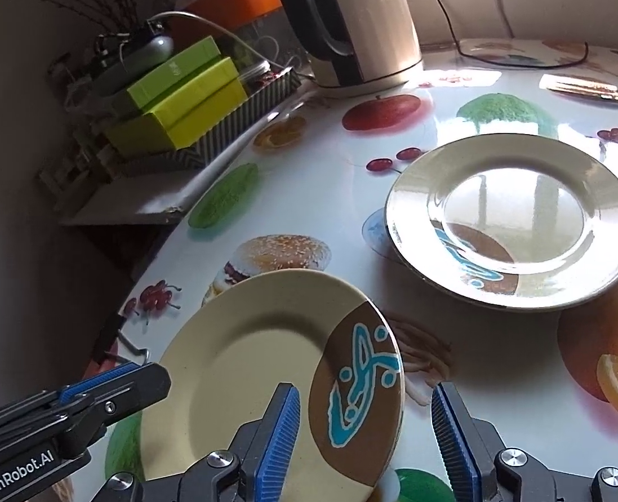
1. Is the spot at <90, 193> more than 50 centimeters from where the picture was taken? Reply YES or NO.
YES
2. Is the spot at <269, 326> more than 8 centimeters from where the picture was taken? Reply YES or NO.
YES
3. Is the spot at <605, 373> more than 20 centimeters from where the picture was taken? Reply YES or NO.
NO
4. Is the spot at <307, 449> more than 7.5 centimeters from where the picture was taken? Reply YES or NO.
YES
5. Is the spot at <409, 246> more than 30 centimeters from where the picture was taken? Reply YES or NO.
NO
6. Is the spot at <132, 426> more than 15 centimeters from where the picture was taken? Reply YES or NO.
YES
